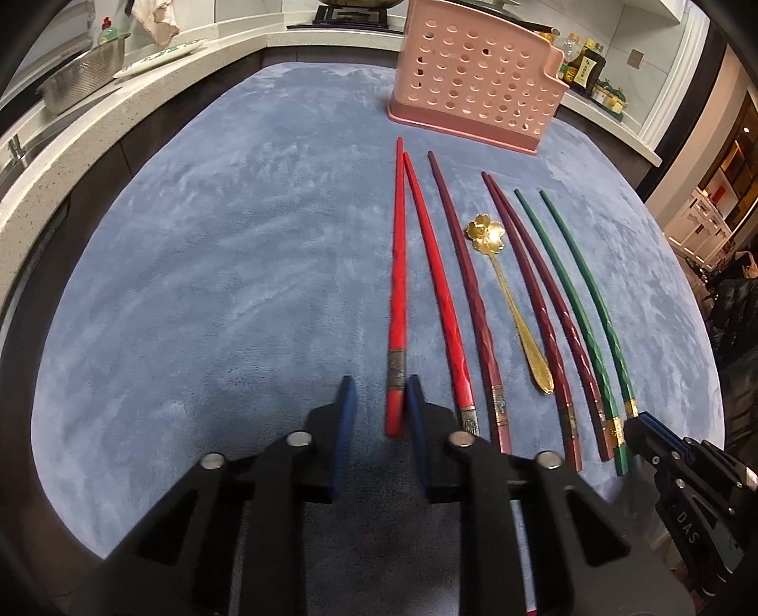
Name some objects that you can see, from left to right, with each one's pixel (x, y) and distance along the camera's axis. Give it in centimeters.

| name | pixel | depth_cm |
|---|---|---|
| red chopstick | [396, 358] | 13.4 |
| red chopstick | [457, 362] | 13.5 |
| gold flower spoon | [486, 235] | 17.2 |
| red chopstick | [492, 381] | 13.1 |
| red chopstick | [564, 399] | 13.0 |

